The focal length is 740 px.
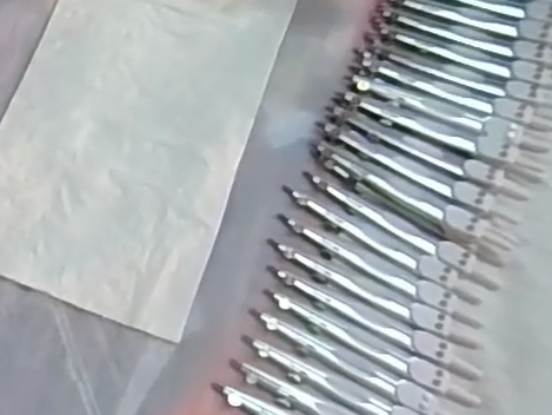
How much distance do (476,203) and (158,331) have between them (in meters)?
0.213

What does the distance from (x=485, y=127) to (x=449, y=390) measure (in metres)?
0.172

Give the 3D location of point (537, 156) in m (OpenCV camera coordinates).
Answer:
(0.158, -0.032, 0.537)

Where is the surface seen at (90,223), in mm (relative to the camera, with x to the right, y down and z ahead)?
(-115, 10, 445)

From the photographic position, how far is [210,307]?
1.476 ft

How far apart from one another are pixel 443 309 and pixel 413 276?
2.5 centimetres

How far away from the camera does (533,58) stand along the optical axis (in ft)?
1.839

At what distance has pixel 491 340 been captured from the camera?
0.488 meters

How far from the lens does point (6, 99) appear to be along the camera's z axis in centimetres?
46.3

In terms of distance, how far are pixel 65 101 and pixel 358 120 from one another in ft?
0.631

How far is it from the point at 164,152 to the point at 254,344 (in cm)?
13.1

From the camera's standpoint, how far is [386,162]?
1.669 feet

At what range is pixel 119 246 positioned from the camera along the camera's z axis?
44.4 centimetres

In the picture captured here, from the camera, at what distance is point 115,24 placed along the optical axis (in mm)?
502

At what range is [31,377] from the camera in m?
0.406

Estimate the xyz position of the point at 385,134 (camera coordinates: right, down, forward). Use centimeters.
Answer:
(6.4, -4.6, 51.8)

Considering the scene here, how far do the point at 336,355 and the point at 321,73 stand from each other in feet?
0.628

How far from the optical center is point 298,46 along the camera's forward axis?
21.08 inches
